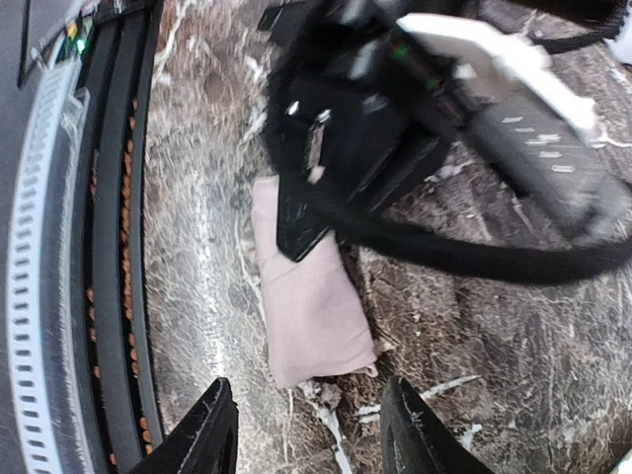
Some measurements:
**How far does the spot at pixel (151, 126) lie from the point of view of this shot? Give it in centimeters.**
21.4 centimeters

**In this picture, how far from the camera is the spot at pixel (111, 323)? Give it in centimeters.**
17.7 centimeters

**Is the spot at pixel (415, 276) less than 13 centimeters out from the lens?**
No

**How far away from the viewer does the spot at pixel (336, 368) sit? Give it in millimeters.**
135 millimeters

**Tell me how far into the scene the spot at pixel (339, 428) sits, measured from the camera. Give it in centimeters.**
15.9 centimeters

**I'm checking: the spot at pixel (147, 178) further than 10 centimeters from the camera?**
Yes

